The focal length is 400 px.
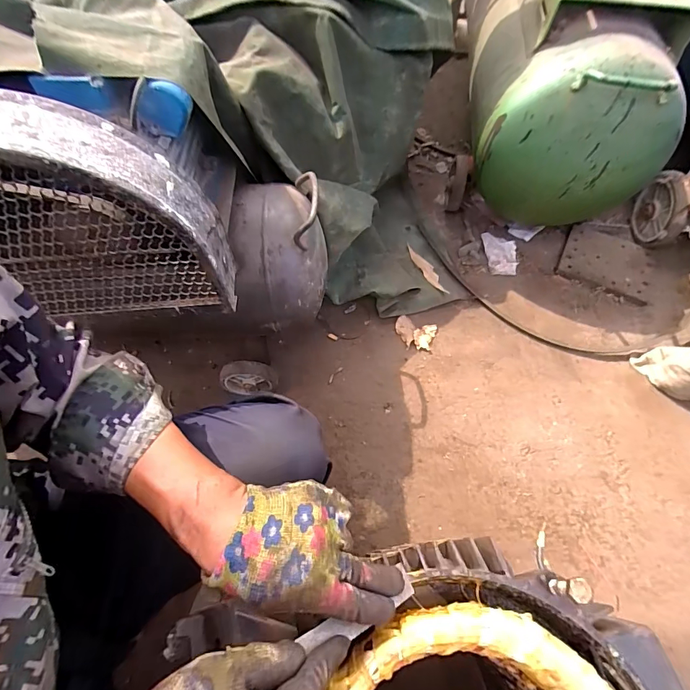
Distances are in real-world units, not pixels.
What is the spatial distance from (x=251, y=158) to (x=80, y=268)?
35.3 cm

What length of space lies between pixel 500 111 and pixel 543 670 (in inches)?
32.89

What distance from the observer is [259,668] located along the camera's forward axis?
249 millimetres

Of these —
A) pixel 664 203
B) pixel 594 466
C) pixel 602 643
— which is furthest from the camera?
pixel 664 203

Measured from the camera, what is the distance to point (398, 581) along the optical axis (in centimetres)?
33.9

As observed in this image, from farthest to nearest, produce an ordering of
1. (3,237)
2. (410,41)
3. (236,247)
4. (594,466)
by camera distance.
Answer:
(594,466), (410,41), (236,247), (3,237)

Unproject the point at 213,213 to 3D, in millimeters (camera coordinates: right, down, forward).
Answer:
(-159, -160, 483)

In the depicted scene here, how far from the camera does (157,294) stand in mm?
519

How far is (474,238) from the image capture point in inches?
42.82

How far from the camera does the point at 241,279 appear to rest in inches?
25.19

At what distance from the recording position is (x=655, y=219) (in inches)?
39.34

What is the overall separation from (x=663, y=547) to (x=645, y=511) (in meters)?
0.062

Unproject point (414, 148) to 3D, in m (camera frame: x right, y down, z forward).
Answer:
(0.223, -0.628, 1.272)

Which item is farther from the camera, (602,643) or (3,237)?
(3,237)

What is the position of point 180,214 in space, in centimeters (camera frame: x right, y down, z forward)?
(-17.3, -13.7, 41.7)

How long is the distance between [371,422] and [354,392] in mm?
79

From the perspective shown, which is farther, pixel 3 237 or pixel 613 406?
pixel 613 406

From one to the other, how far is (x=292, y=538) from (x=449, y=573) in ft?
0.538

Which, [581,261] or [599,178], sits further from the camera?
[581,261]

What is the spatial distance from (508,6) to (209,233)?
847mm

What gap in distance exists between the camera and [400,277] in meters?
0.980

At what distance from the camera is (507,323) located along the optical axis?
0.964 meters

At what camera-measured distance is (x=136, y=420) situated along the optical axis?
35.1cm
